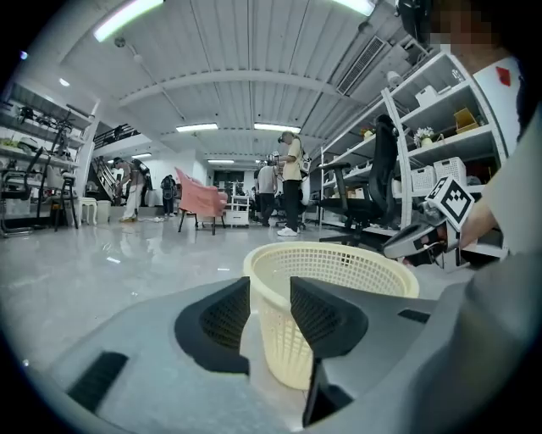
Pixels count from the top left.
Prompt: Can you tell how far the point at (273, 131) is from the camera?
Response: Maybe 3.66 m.

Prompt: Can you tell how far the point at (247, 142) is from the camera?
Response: Maybe 4.49 m.

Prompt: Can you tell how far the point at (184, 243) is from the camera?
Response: Maybe 1.05 m.

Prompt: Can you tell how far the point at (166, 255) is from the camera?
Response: Maybe 0.72 m.

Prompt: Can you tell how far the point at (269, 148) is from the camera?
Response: Maybe 4.92 m.

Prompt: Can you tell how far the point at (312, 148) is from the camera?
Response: Maybe 4.60 m.

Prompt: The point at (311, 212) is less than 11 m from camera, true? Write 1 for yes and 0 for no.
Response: 1

